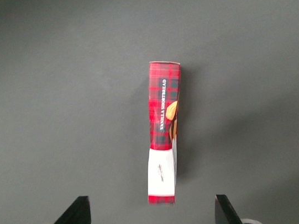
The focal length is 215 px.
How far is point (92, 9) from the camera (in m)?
0.359
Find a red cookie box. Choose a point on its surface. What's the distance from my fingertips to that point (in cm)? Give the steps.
Where the fingertips would meet: pixel (151, 196), depth ≈ 16.3 cm
Red cookie box: pixel (164, 131), depth ≈ 28.9 cm
Forward = object depth − fingertip depth = 28.9 − 16.3 = 12.6 cm
Right of the fingertips ≈ 0.9 cm
Down from the fingertips ≈ -4.8 cm
Total distance = √(forward² + right² + down²) = √(12.6² + 0.9² + (-4.8)²) = 13.5 cm
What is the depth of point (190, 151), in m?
0.407
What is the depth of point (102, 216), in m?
0.447
